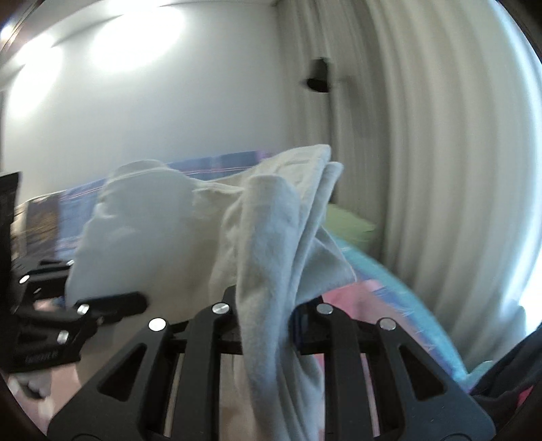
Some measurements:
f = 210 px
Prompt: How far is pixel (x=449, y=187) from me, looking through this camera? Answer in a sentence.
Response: Pixel (x=449, y=187) sits about 0.530 metres away.

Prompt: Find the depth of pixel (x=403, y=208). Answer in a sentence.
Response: I'd say 0.749 metres.

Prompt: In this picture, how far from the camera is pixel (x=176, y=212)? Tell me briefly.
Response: Roughly 0.154 metres.

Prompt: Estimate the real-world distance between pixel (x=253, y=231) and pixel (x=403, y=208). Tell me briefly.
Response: Approximately 0.880 metres.

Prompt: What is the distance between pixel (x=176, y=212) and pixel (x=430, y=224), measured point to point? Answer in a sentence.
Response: That's roughly 0.853 metres.

